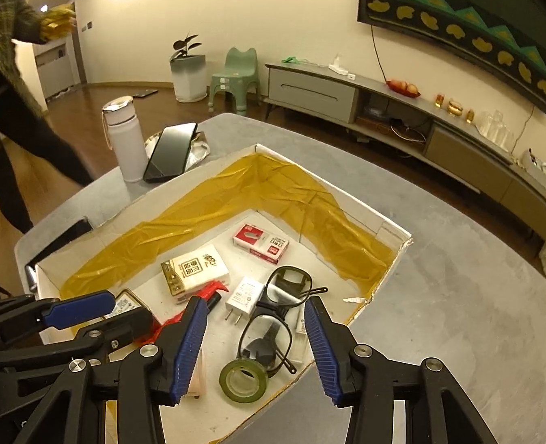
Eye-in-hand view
(1) Straight-line distance, the green tape roll near (243, 381) to the grey table near (459, 314)? No need to be exact.
Solution: Measured in 3D, the distance from the green tape roll near (243, 381) to the grey table near (459, 314) is 0.32 metres.
(2) how far away is the surface at (352, 304) from the camera in this shot
No need to be exact.
Solution: The depth of the surface at (352, 304) is 0.29 metres.
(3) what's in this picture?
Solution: an open box of small odds and ends sits on a grey table, with black gripper jaws reaching over it.
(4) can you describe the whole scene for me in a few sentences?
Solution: a white box lined with brown tape sits open on a grey table, holding small cartons, a white plug and some black looped items. black gripper jaws with blue parts come in from the bottom. behind the table there's a long low cabinet, a small green chair and a potted plant on a wooden floor.
(5) How much more distant than the green tape roll near (243, 381) is the grey table near (459, 314)? No need to be exact.
Solution: Depth-wise, the grey table near (459, 314) exceeds the green tape roll near (243, 381) by 0.07 metres.
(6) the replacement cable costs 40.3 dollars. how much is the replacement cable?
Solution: the replacement cable costs 40.3 dollars.
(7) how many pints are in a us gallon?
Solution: eight pints
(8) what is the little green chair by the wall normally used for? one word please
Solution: sitting
